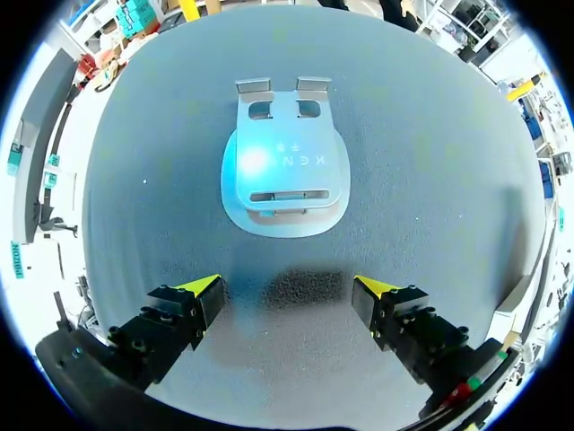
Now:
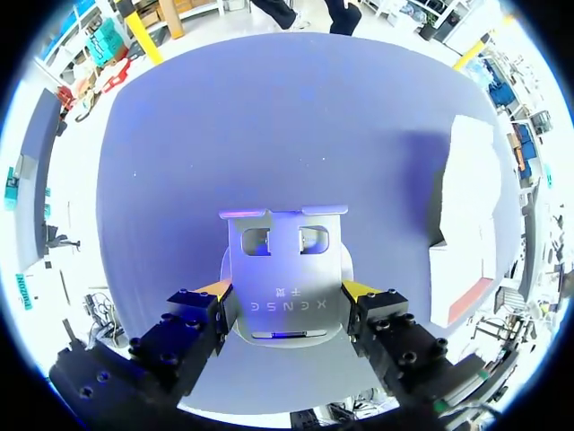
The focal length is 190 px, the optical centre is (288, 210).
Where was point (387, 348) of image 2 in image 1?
on the gripper
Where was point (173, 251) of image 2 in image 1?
[224, 340]
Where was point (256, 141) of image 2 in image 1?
[396, 173]
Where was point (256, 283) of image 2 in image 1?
moved
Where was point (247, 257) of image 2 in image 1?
moved
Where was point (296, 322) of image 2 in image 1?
moved
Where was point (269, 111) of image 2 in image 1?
[407, 126]
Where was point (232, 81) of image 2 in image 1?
[343, 58]
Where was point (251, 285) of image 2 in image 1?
moved
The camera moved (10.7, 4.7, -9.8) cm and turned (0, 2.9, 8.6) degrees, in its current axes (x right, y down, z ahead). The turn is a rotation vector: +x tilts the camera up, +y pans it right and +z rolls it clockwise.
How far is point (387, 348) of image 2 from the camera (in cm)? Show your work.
Same point in image 1: it moves with the camera, so can't triangulate
Estimated depth ≈ 4.5 cm
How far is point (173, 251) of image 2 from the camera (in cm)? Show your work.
Same point in image 1: (224, 340)
Lens distortion: too large to triangulate
Estimated depth ≈ 20.2 cm
